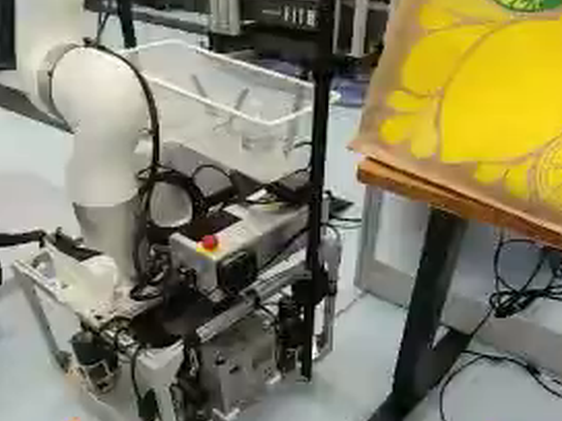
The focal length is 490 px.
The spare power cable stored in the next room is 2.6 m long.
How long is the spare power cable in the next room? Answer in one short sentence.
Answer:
The spare power cable is 2.6 m long.
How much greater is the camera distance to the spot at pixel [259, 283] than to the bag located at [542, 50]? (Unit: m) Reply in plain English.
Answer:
Measured from the camera, the spot at pixel [259, 283] sits behind the bag located at [542, 50] by 0.36 metres.
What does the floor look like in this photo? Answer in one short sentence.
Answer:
The floor is pale and smooth, with some black cables lying on it.
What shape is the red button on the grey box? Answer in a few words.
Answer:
Round, like a small knob.
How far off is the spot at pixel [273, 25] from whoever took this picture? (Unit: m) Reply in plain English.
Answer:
The camera is separated from the spot at pixel [273, 25] by 3.87 metres.
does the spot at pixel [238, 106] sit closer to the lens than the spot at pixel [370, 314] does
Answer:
Yes.
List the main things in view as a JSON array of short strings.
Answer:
["white robot arm", "metal frame with equipment", "red button", "white wire basket", "black cables", "black vertical pole", "table with wooden edge", "brown and yellow printed item"]
